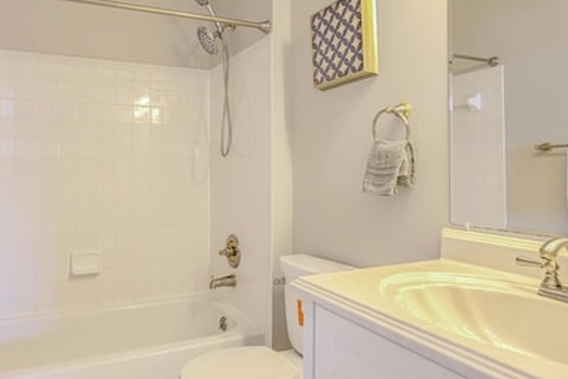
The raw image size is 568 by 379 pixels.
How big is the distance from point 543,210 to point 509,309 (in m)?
0.29

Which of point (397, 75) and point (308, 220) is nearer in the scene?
point (397, 75)

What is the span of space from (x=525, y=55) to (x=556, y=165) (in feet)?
0.94

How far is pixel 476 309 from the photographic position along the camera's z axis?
97 cm

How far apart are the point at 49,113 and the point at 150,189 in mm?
707

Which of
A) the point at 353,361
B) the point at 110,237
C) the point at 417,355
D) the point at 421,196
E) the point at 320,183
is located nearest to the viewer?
the point at 417,355

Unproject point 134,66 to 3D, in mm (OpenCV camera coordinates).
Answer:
(-903, -740, 2175)

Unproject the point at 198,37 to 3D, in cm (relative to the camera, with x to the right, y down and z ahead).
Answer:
(-51, -89, 218)

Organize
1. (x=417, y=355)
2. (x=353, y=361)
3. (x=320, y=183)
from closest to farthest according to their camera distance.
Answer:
1. (x=417, y=355)
2. (x=353, y=361)
3. (x=320, y=183)

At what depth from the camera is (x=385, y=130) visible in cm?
143

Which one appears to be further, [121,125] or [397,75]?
[121,125]

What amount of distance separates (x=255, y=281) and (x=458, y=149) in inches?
45.3

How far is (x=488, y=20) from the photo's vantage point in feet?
3.78

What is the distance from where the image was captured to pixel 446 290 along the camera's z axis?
984mm

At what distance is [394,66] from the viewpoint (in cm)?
138

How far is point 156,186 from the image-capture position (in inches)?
89.3

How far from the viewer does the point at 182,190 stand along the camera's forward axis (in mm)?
2352

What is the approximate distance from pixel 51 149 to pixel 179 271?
1.04 m

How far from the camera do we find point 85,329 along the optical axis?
6.55ft

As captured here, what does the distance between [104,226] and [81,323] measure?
1.78 ft

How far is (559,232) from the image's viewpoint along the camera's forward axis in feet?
3.43

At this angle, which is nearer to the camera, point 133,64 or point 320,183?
point 320,183

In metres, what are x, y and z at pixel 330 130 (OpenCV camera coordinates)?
(0.18, -0.25, 1.65)
